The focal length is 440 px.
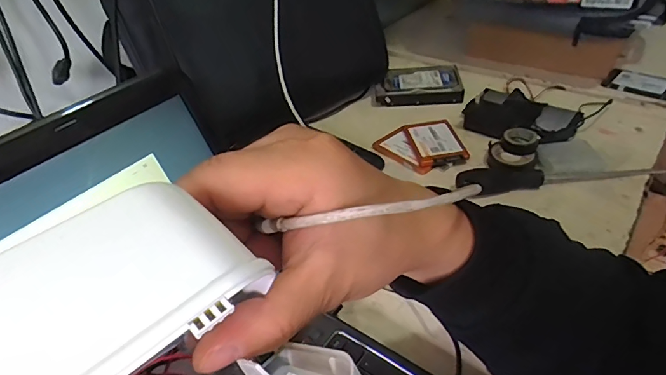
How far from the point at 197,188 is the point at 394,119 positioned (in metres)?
0.572

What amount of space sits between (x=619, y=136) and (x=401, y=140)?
0.281 m

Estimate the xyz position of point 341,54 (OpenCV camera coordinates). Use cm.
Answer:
(1.4, -21.1, 69.6)

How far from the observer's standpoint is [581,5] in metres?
0.559

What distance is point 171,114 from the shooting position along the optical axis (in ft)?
1.048

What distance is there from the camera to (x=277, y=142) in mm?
172

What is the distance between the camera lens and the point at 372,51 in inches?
27.81

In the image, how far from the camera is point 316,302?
0.167 m

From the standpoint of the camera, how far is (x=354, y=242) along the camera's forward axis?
0.568 feet

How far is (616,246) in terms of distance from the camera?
453 millimetres

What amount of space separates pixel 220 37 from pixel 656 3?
0.562m

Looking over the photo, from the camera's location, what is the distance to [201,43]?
0.568 meters

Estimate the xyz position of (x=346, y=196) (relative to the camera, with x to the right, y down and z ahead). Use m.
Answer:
(0.005, 0.004, 0.169)

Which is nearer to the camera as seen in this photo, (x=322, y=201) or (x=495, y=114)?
(x=322, y=201)

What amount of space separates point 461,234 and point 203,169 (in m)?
0.134

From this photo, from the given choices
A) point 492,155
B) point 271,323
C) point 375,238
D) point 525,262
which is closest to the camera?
point 271,323

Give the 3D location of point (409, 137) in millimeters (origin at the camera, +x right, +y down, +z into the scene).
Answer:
(110, -72, 627)

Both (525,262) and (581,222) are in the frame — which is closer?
(525,262)

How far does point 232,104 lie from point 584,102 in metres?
0.498

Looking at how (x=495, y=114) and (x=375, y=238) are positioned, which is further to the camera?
(x=495, y=114)

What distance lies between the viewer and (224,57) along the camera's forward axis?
1.908ft

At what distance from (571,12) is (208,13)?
0.474 metres

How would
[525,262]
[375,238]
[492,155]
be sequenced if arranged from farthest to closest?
[492,155]
[525,262]
[375,238]
